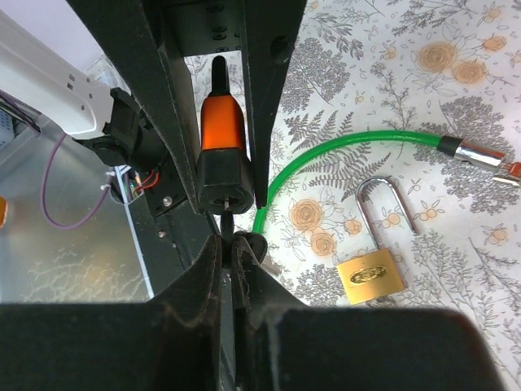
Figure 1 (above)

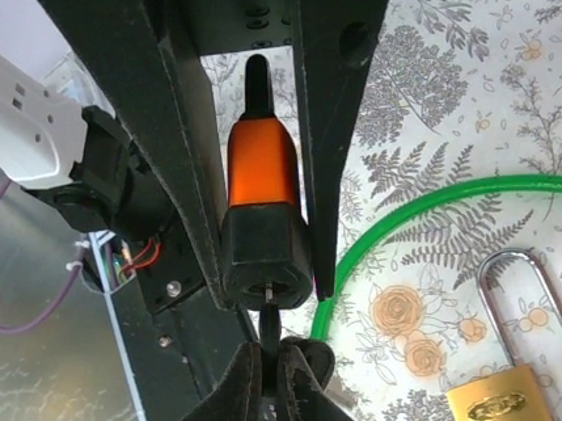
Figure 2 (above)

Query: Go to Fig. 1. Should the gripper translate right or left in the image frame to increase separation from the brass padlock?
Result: left
